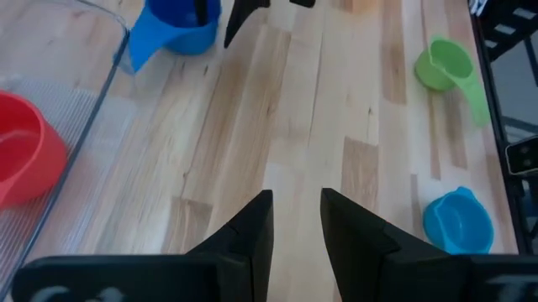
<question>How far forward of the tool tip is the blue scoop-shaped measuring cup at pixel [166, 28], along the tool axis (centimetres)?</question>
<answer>21.5 cm</answer>
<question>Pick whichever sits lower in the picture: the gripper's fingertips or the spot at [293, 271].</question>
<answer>the spot at [293, 271]</answer>
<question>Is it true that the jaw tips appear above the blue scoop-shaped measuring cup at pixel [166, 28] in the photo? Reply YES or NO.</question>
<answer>NO</answer>
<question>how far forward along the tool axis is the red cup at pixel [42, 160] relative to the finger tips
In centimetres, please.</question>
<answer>10.0 cm</answer>
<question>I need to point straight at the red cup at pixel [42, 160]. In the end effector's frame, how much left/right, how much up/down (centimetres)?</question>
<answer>left 19.0 cm, down 2.2 cm</answer>
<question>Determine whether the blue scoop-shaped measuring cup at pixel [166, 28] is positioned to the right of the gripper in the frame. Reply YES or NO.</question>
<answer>NO</answer>
